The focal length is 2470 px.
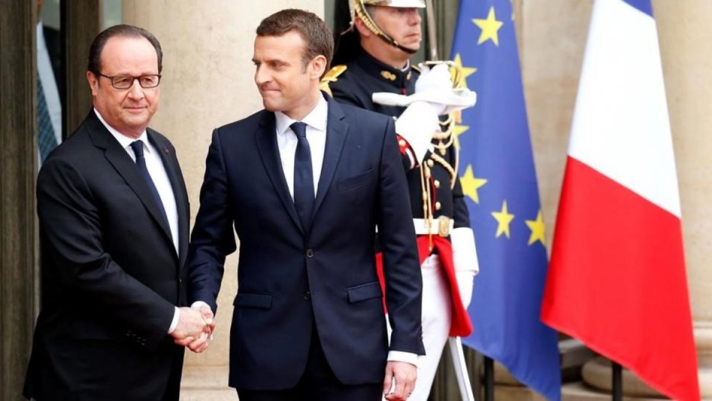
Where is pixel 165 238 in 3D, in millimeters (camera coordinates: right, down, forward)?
(-518, 103, 6698)

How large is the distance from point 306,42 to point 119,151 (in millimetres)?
608

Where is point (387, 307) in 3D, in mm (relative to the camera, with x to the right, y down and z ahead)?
(89, 304, 7007)

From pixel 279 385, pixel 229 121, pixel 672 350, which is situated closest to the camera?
pixel 279 385

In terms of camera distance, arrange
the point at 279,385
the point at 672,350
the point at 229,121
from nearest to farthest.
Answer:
the point at 279,385 < the point at 229,121 < the point at 672,350

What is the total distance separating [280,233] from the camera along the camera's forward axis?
6.75 m

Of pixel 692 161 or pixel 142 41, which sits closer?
pixel 142 41

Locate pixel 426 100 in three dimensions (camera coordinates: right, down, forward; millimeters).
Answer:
(248, -353, 8684)

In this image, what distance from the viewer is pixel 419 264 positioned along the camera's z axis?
22.7ft

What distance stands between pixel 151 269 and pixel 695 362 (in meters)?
4.48

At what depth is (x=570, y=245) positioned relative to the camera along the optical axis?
10676 millimetres

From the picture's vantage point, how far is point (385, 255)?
685cm

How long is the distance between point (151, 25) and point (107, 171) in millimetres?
2588

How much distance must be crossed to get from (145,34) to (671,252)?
4.48 meters

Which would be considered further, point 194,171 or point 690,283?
point 690,283

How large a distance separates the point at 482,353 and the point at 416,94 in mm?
2319

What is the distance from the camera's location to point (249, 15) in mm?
9097

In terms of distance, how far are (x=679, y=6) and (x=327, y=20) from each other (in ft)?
5.46

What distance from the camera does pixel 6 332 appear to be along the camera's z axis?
372 inches

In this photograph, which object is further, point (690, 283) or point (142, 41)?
point (690, 283)

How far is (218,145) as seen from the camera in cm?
695

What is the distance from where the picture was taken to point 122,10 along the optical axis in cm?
987

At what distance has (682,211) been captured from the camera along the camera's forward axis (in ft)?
37.5
